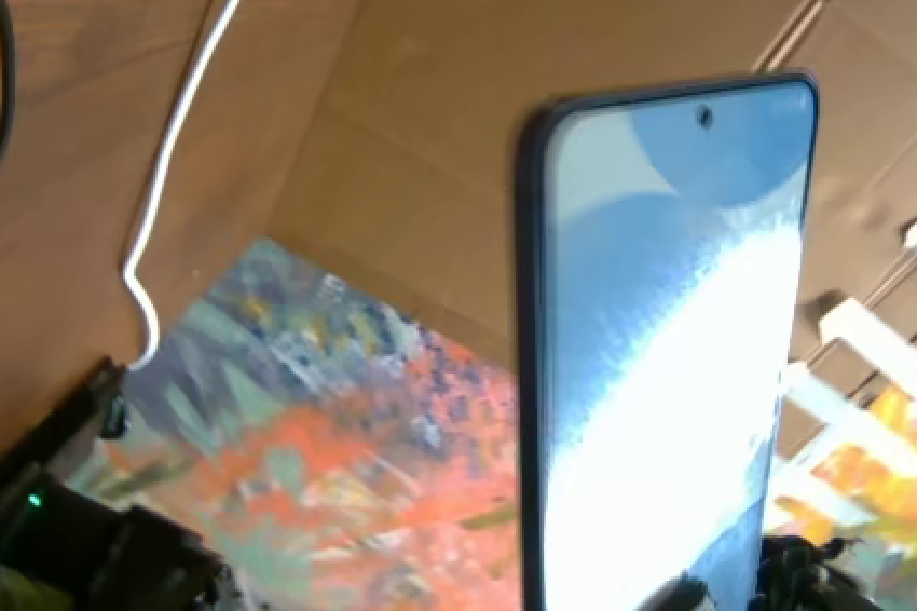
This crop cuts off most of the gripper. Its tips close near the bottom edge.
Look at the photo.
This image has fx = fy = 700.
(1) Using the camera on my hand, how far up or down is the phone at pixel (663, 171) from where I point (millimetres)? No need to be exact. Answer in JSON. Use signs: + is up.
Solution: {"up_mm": 48}
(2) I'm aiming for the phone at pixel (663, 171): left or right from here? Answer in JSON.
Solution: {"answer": "right"}
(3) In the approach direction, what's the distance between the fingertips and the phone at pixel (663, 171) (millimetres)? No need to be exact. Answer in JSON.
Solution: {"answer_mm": 46}
